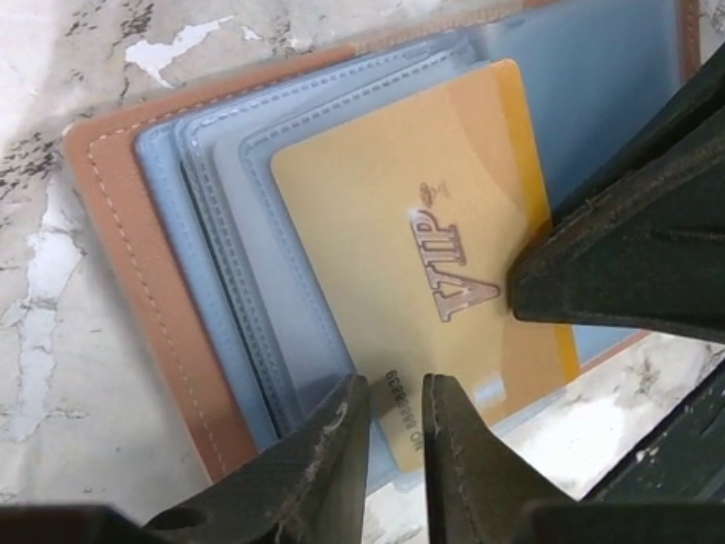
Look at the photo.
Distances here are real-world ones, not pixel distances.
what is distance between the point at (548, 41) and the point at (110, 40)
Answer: Approx. 9.4 centimeters
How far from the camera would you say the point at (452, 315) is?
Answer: Approx. 15.6 centimeters
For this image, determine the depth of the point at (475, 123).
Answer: Approx. 14.9 centimeters
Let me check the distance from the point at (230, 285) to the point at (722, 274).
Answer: Approx. 10.2 centimeters
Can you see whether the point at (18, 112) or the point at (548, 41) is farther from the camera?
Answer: The point at (548, 41)
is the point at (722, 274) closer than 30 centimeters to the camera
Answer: Yes
